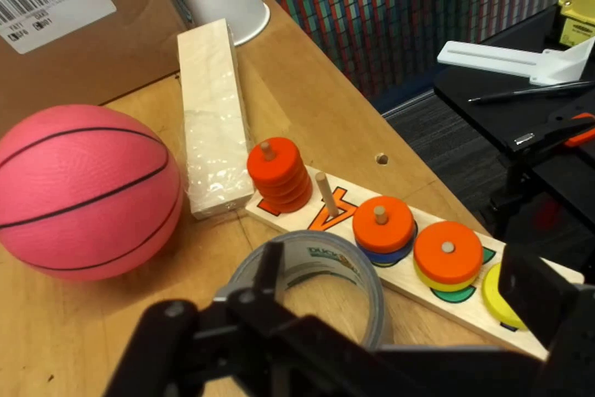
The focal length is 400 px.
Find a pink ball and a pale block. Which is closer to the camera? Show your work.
Pink ball: at (82, 192), depth: about 22.3 cm
Pale block: at (211, 125), depth: about 34.6 cm
Comparison: 22.3 < 34.6
Answer: pink ball
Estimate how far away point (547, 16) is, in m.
0.54
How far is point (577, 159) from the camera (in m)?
0.42
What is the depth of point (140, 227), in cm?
24.7
